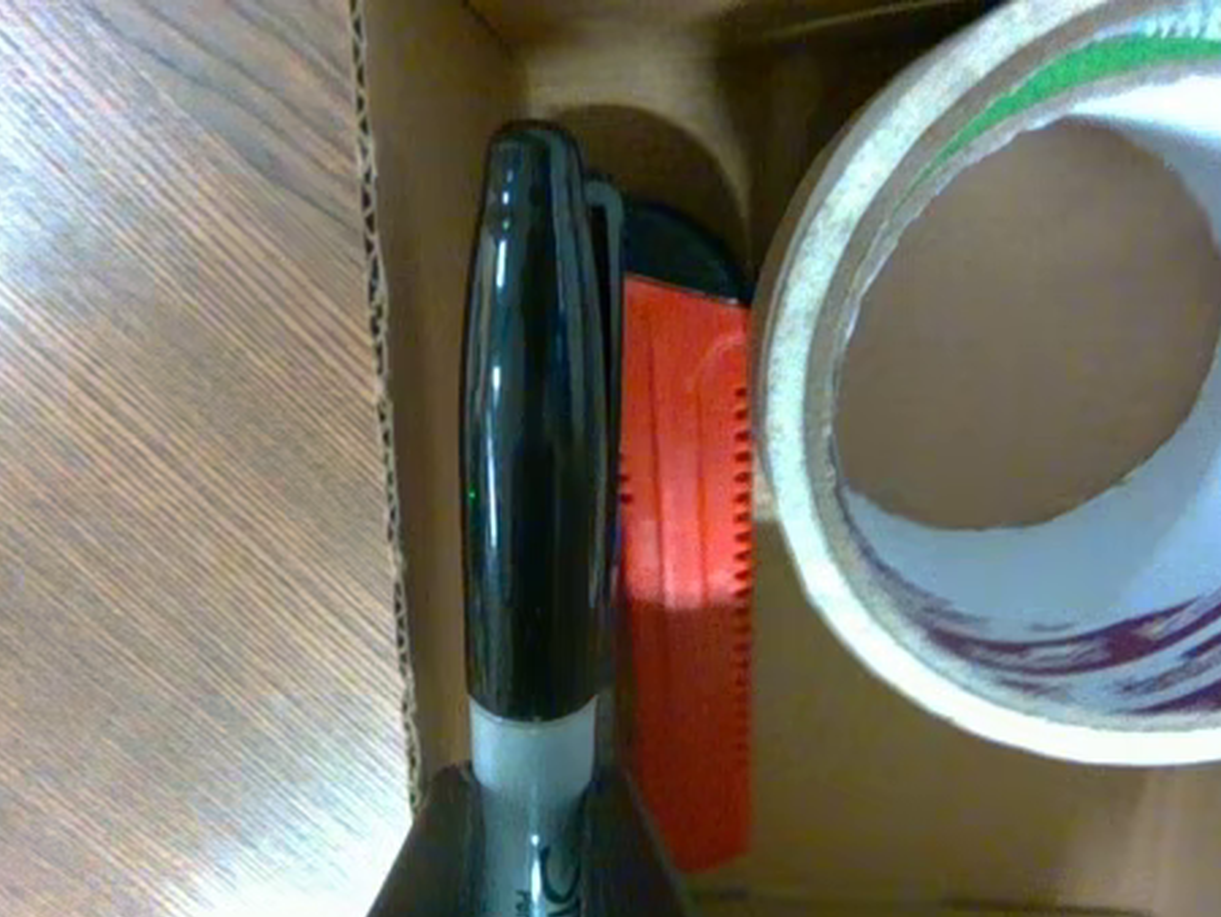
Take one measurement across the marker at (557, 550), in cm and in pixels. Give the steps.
Actual size ~ 1.4 cm
Opposite edges: (466, 549), (613, 552)
Apparent size = sqrt((613 - 466)**2 + (552 - 549)**2) = 147 px
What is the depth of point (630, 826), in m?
0.077
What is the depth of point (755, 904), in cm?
20.8
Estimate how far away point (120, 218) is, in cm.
17.5
